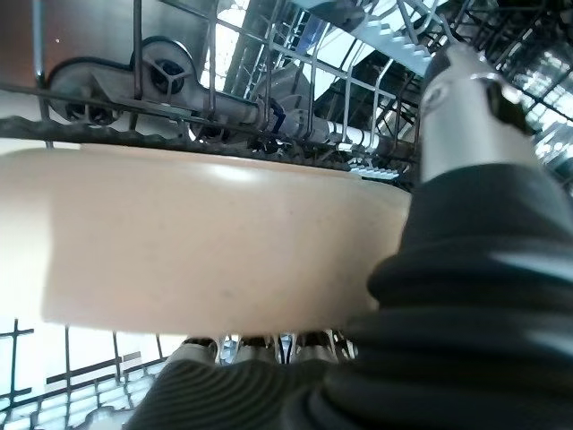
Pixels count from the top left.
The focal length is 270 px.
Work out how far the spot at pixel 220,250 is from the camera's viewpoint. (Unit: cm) 8.1
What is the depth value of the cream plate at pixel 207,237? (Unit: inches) 3.2
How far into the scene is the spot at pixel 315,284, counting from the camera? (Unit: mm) 85
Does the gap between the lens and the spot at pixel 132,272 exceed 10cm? No.
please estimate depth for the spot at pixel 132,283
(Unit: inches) 3.0
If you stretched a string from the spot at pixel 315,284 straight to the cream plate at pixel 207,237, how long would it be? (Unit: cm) 3.6
